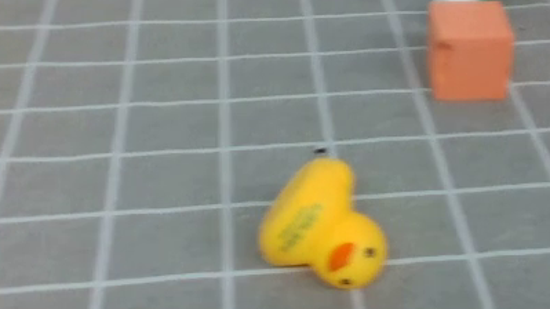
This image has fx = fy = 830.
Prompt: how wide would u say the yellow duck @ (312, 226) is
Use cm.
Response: 4.6

